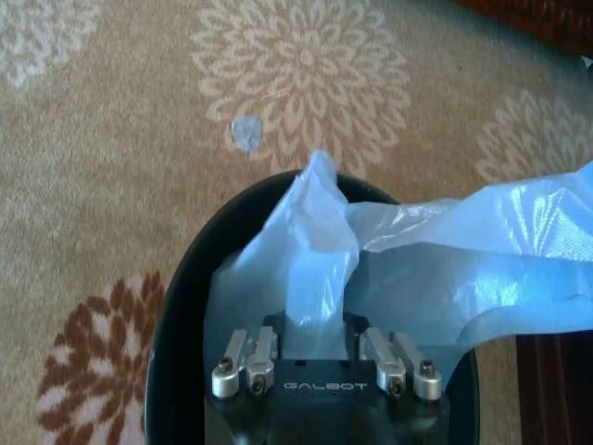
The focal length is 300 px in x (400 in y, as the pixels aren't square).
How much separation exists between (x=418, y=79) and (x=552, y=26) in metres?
0.281

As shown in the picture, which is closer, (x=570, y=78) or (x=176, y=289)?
(x=176, y=289)

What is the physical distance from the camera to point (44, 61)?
19.68 inches

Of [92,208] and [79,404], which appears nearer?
[79,404]

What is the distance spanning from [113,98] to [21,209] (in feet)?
0.605

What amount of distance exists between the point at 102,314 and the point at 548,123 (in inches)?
35.84

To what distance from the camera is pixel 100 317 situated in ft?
1.351

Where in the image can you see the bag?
(435, 269)

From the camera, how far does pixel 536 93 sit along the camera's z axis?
0.695 meters

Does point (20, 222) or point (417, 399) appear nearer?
point (417, 399)

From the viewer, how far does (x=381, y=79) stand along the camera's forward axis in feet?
2.047

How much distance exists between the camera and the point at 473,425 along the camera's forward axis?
0.201 m

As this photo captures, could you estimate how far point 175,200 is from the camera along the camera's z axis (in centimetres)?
47.9

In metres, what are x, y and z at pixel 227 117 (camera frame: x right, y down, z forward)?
(-0.132, -0.145, 0.538)

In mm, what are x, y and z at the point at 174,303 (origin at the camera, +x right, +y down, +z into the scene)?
(-79, 37, 188)

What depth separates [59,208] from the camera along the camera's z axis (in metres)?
0.437

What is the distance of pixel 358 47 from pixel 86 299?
1.952 feet

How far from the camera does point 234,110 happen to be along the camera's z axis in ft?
1.786
